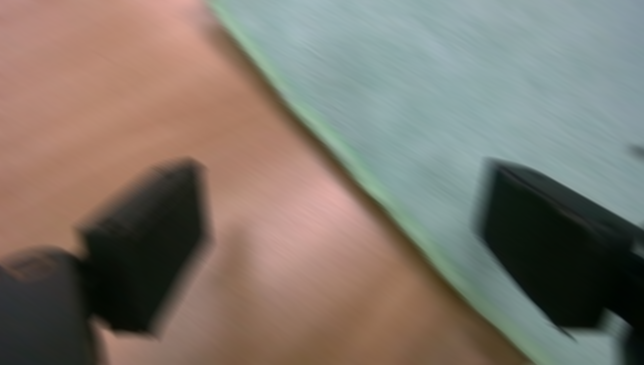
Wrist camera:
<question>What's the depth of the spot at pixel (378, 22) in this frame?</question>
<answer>16.0 centimetres</answer>
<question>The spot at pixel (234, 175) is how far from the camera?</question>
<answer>12.8 centimetres</answer>
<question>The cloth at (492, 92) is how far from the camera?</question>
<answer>14.5 centimetres</answer>
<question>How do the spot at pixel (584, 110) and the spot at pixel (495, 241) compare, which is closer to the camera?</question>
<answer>the spot at pixel (495, 241)</answer>
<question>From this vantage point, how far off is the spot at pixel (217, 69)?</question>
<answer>14.8 centimetres</answer>
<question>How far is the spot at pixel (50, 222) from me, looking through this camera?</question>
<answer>12.0 centimetres</answer>
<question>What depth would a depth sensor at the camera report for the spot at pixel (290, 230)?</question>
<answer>12.0 centimetres</answer>
